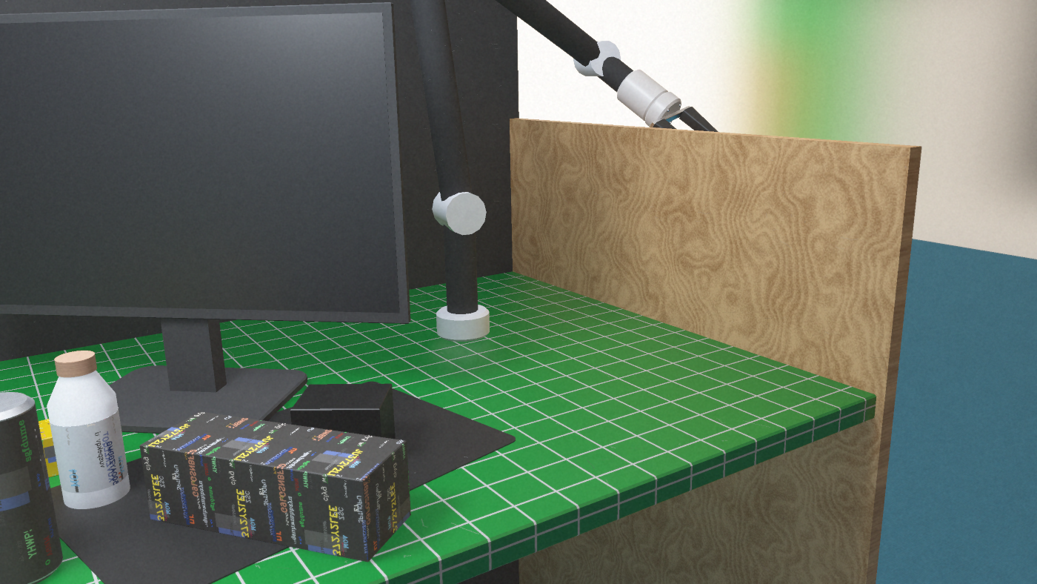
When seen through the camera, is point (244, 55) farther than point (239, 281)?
No

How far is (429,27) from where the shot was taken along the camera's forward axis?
1017 mm

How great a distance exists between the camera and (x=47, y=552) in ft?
1.987

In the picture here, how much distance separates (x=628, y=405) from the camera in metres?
0.902

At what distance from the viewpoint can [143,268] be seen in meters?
0.891

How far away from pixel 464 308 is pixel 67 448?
1.755ft

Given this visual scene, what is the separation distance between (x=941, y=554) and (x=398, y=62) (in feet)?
5.032

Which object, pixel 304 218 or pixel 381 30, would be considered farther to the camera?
pixel 304 218

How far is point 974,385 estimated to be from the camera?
2751mm

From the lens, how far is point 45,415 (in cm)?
90.5

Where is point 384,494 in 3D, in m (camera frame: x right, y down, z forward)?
(-0.102, 0.154, 0.637)

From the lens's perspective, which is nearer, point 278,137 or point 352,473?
point 352,473

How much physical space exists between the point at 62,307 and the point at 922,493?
195.6 cm

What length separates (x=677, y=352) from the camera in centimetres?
106.4

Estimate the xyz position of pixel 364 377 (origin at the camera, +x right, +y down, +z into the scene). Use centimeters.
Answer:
(-18.3, 10.2, 99.7)

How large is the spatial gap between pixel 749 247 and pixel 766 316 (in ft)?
0.290

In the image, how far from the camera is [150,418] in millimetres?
863
